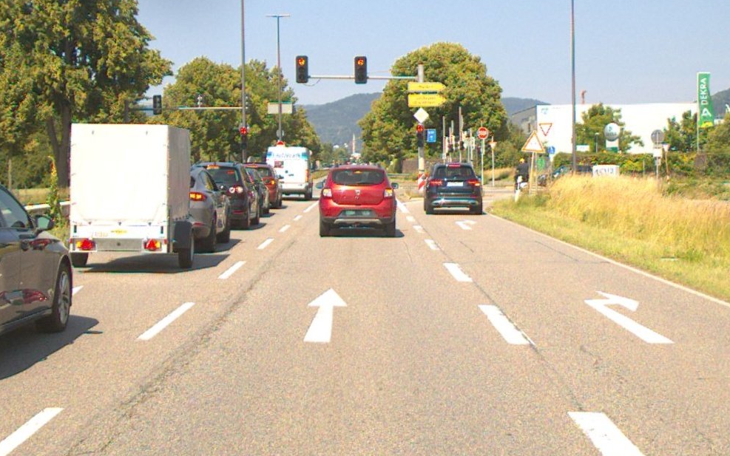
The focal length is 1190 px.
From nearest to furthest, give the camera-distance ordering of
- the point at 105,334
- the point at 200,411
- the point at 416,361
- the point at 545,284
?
the point at 200,411, the point at 416,361, the point at 105,334, the point at 545,284

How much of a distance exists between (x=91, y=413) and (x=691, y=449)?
12.0 feet

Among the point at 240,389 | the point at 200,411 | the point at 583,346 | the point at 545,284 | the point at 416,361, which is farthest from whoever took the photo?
the point at 545,284

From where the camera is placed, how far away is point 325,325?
1169 cm

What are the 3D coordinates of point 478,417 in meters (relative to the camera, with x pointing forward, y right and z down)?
(7.46, 0.70, 1.12)

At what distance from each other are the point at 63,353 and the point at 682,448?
17.8 ft

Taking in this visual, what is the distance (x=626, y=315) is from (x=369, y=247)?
10647 millimetres

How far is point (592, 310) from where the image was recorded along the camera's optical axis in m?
12.9

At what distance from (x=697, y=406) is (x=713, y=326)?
4.15 metres

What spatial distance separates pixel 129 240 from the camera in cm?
1723

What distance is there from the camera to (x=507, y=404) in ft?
26.0

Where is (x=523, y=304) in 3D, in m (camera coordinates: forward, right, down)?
(13.57, 1.79, 0.83)

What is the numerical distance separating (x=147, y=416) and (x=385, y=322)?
4.70 meters

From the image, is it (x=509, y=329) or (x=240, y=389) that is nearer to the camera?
(x=240, y=389)

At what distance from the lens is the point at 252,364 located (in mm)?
9435

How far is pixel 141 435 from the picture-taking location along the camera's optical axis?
6964 mm

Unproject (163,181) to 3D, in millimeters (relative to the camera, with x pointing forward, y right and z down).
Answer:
(17182, -2898, -642)

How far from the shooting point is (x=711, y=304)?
1362 cm

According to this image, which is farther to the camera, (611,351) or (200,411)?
(611,351)

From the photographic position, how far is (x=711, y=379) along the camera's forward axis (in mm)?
8789

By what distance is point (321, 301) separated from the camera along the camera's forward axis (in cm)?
1380

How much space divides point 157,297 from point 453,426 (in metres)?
7.79

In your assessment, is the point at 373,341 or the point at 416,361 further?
the point at 373,341
